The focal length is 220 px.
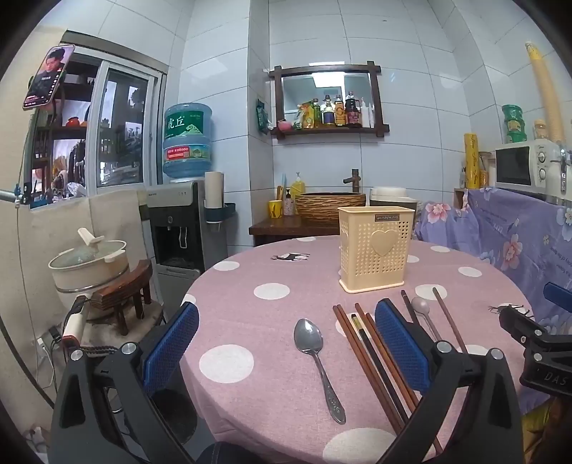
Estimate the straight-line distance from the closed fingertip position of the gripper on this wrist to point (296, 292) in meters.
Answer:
0.29

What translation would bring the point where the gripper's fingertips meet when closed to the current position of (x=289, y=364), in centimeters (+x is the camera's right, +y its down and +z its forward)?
(0.3, 11.2, 9.7)

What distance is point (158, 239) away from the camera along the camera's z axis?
3.197ft

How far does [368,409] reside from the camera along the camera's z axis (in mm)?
152

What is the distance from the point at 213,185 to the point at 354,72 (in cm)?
120.9

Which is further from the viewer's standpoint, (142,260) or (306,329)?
(142,260)

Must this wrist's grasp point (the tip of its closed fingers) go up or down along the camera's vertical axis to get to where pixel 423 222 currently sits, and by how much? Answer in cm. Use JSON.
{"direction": "up", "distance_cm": 11.3}

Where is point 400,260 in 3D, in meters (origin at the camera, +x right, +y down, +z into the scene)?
(0.219, 0.039, 0.382)

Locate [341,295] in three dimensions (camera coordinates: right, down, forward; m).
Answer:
(0.100, 0.103, 0.384)

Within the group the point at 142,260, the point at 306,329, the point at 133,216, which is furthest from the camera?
the point at 133,216

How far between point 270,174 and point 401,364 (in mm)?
1395

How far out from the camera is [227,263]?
58.0 centimetres

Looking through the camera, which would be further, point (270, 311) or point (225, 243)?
point (225, 243)

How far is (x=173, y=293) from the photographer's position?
1024 mm

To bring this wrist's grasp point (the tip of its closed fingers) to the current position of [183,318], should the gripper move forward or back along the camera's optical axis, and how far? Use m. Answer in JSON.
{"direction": "back", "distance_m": 0.040}

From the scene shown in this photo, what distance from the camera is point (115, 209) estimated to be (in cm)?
76.8

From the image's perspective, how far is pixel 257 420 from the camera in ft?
0.49

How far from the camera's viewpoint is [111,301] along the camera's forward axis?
346 mm

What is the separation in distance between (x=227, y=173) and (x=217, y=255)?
43.4 centimetres

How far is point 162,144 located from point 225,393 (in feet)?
3.72

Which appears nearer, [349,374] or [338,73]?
[349,374]

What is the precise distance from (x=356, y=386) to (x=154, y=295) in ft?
3.80

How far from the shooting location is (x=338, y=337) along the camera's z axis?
0.27 meters

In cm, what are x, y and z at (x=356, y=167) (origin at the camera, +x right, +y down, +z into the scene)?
(44.6, -46.5, 130.3)

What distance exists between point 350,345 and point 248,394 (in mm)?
142

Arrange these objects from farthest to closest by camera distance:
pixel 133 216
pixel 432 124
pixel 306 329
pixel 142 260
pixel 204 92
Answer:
1. pixel 432 124
2. pixel 204 92
3. pixel 133 216
4. pixel 142 260
5. pixel 306 329

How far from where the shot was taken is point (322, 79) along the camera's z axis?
119.6 cm
